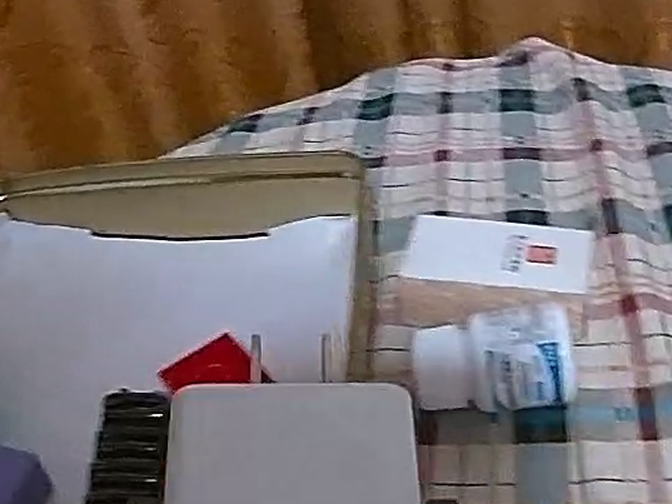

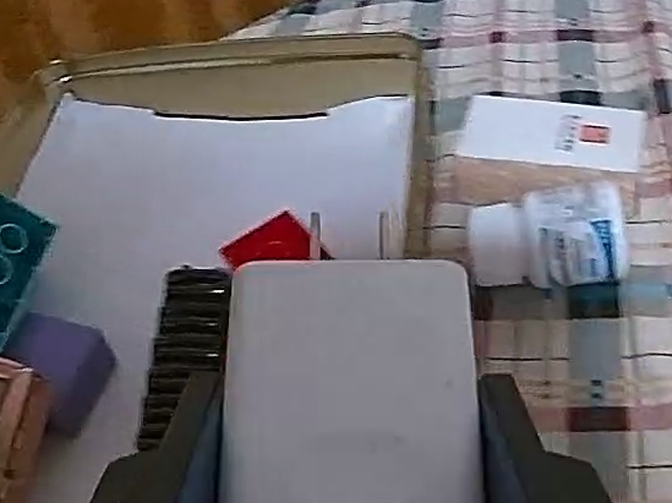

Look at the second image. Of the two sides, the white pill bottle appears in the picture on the right.
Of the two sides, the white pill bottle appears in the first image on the right.
